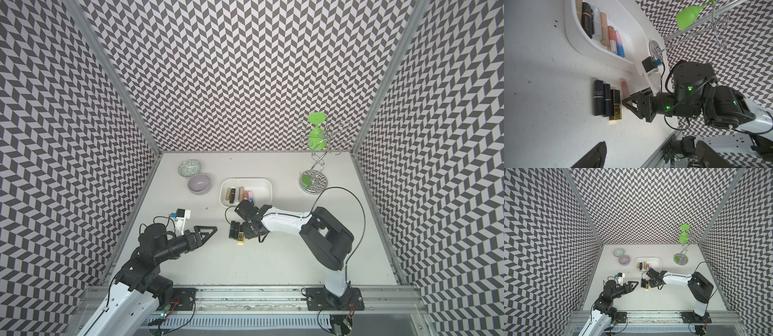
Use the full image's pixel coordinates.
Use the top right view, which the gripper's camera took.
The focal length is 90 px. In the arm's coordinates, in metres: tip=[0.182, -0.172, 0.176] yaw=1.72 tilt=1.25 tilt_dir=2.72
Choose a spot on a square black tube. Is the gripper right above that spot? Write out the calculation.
Square black tube: at (598, 97)
Going straight down, the gripper lands at: (571, 141)
Error right in the picture ≈ 0.023 m
Error up in the picture ≈ 0.086 m
Picture right, in the arm's axes = (cos(yaw), sin(yaw)) = (cos(1.72), sin(1.72)) = (-0.149, 0.989)
Picture up, in the arm's axes = (-sin(yaw), cos(yaw)) = (-0.989, -0.149)
Move = error right × picture right + error up × picture up = 0.023 × (-0.149, 0.989) + 0.086 × (-0.989, -0.149) = (-0.088, 0.010) m
Goal = tip + move = (0.182, -0.172) + (-0.088, 0.010) = (0.094, -0.162) m
Distance to move = √((-0.088)² + 0.010²) = 0.089 m
Lined up (within 0.02 m)? 0.089 ≥ 0.02, so no
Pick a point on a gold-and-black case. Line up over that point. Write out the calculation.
Gold-and-black case: at (615, 104)
Going straight down, the gripper lands at: (571, 141)
Error right in the picture ≈ 0.070 m
Error up in the picture ≈ 0.082 m
Picture right, in the arm's axes = (cos(yaw), sin(yaw)) = (cos(1.72), sin(1.72)) = (-0.149, 0.989)
Picture up, in the arm's axes = (-sin(yaw), cos(yaw)) = (-0.989, -0.149)
Move = error right × picture right + error up × picture up = 0.070 × (-0.149, 0.989) + 0.082 × (-0.989, -0.149) = (-0.092, 0.057) m
Goal = tip + move = (0.182, -0.172) + (-0.092, 0.057) = (0.090, -0.115) m
Distance to move = √((-0.092)² + 0.057²) = 0.108 m
Lined up to begin with (within 0.02 m)? 0.108 ≥ 0.02, so no
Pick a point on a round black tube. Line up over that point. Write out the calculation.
Round black tube: at (607, 100)
Going straight down, the gripper lands at: (571, 141)
Error right in the picture ≈ 0.046 m
Error up in the picture ≈ 0.086 m
Picture right, in the arm's axes = (cos(yaw), sin(yaw)) = (cos(1.72), sin(1.72)) = (-0.149, 0.989)
Picture up, in the arm's axes = (-sin(yaw), cos(yaw)) = (-0.989, -0.149)
Move = error right × picture right + error up × picture up = 0.046 × (-0.149, 0.989) + 0.086 × (-0.989, -0.149) = (-0.092, 0.033) m
Goal = tip + move = (0.182, -0.172) + (-0.092, 0.033) = (0.090, -0.139) m
Distance to move = √((-0.092)² + 0.033²) = 0.098 m
Lined up to begin with (within 0.02 m)? 0.098 ≥ 0.02, so no
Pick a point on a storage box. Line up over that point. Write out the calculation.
Storage box: at (632, 21)
Going straight down, the gripper lands at: (571, 141)
Error right in the picture ≈ 0.048 m
Error up in the picture ≈ 0.349 m
Picture right, in the arm's axes = (cos(yaw), sin(yaw)) = (cos(1.72), sin(1.72)) = (-0.149, 0.989)
Picture up, in the arm's axes = (-sin(yaw), cos(yaw)) = (-0.989, -0.149)
Move = error right × picture right + error up × picture up = 0.048 × (-0.149, 0.989) + 0.349 × (-0.989, -0.149) = (-0.352, -0.005) m
Goal = tip + move = (0.182, -0.172) + (-0.352, -0.005) = (-0.170, -0.177) m
Distance to move = √((-0.352)² + (-0.005)²) = 0.352 m
Lined up to begin with (within 0.02 m)? 0.352 ≥ 0.02, so no
